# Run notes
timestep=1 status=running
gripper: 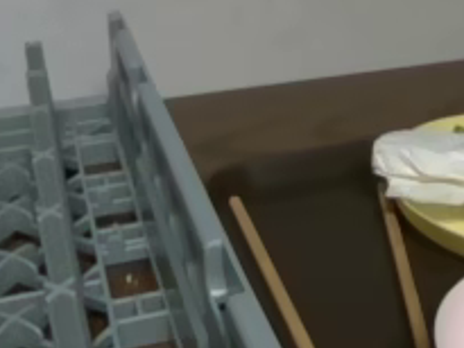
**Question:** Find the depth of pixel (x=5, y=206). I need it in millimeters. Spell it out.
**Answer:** Four hundred thirty-eight millimetres

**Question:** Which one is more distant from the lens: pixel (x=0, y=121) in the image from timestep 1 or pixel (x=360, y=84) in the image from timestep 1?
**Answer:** Pixel (x=360, y=84) in the image from timestep 1

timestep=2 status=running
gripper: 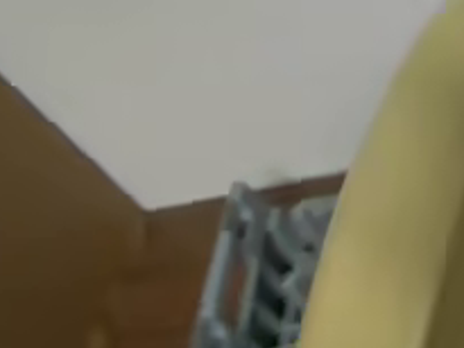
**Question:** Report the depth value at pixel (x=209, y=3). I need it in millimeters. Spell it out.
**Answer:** Five hundred twelve millimetres

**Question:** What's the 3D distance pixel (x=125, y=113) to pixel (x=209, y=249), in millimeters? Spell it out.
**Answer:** One hundred thirty-seven millimetres

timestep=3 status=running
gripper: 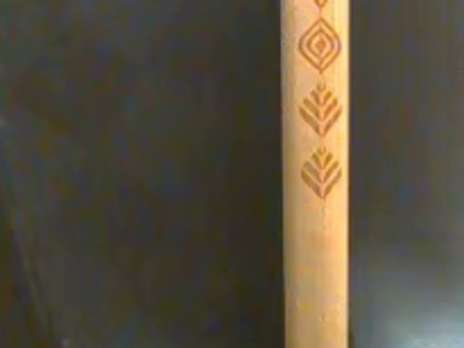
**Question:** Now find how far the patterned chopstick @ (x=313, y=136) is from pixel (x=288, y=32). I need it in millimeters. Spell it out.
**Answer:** Thirteen millimetres

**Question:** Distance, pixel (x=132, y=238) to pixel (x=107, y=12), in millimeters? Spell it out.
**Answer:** Twenty-eight millimetres

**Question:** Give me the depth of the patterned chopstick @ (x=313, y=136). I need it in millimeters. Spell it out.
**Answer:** Eighty-nine millimetres

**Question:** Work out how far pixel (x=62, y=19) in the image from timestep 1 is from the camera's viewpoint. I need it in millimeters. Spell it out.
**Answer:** Five hundred eighty-five millimetres

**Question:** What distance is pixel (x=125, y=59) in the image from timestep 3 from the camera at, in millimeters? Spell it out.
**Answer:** Ninety-three millimetres

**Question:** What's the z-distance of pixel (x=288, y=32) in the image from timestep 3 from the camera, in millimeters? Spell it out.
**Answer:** Eighty-seven millimetres

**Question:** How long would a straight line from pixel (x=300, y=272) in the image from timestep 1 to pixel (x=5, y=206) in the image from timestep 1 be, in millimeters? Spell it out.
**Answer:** One hundred seventy-five millimetres

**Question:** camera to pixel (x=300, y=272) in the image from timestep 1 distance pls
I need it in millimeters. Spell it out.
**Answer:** Three hundred ninety-nine millimetres

